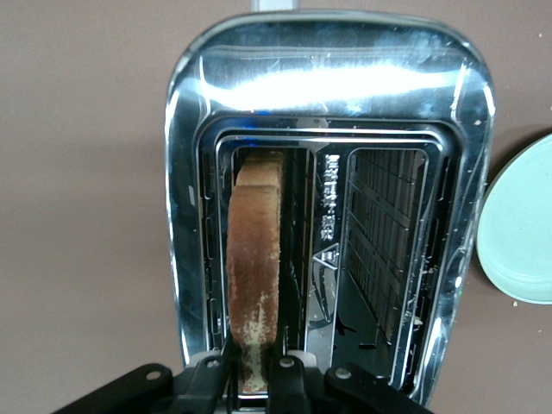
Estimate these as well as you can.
(1) Judging from the image, how far is the spot at pixel column 366, row 244 from the spot at pixel column 173, row 87 (m)? Just the number.
Solution: 0.159
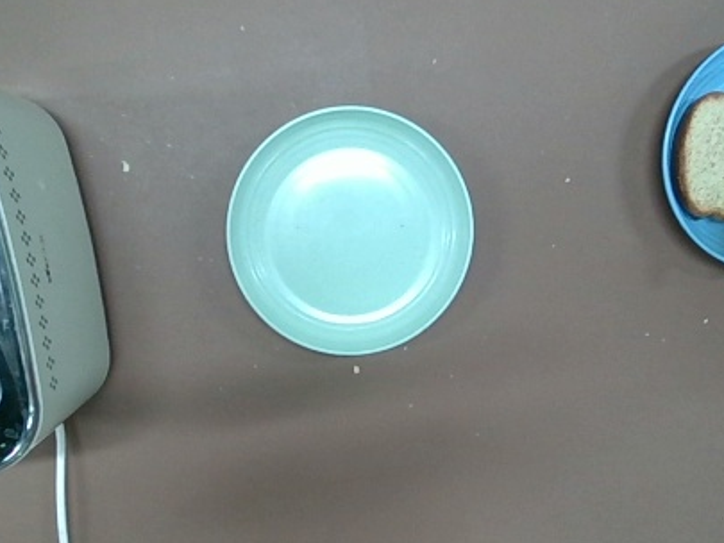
(2) Judging from the image, how far is the spot at pixel column 258, row 27 from the spot at pixel column 617, row 511 (m)? Just the number.
Solution: 0.526
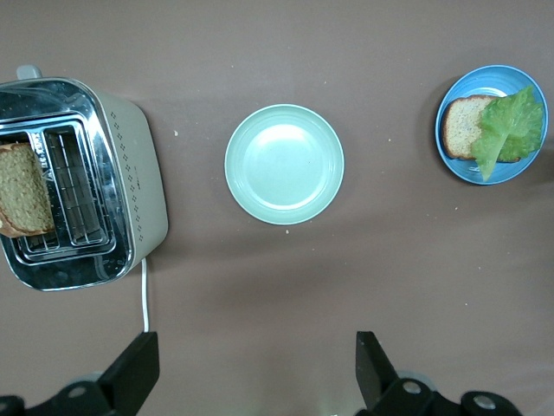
(3) Judging from the image, how far is the spot at pixel column 82, row 176 from the spot at pixel column 134, row 43 (m)? Just the number.
Solution: 0.256
